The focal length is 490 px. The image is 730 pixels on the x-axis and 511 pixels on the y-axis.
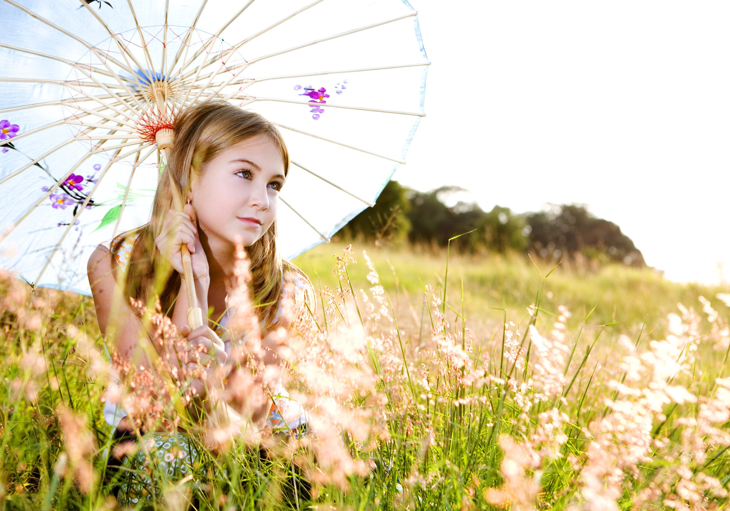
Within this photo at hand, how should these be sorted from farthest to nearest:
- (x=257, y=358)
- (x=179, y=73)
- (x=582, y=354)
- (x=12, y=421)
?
(x=582, y=354) → (x=179, y=73) → (x=257, y=358) → (x=12, y=421)

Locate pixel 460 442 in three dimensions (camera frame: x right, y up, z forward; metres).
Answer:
(0.31, -0.61, 1.60)

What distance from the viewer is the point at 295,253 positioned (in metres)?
2.93

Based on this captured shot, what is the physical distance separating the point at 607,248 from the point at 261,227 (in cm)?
3411

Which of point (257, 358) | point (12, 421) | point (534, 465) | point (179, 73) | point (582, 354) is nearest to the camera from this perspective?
point (534, 465)

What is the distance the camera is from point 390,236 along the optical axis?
3484 mm

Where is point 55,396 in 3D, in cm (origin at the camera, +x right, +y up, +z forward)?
(-156, -71, 246)

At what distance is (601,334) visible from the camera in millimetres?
5156

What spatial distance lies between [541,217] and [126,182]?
36875 millimetres

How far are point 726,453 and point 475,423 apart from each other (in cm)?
122

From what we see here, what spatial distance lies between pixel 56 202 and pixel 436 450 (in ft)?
7.05

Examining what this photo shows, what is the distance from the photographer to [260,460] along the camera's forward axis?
5.56ft

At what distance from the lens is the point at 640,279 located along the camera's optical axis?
401 inches

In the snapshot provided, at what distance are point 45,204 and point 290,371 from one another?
64.5 inches

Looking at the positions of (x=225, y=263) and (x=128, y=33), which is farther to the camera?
(x=225, y=263)

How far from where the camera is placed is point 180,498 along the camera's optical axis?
4.35ft

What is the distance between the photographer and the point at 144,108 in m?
2.34

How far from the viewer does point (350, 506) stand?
4.07ft

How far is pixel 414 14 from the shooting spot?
90.7 inches

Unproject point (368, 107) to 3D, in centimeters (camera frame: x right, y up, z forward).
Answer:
(2, 78, 257)

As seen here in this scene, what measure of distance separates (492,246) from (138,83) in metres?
22.6

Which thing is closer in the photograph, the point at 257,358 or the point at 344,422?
the point at 344,422

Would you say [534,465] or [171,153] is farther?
[171,153]
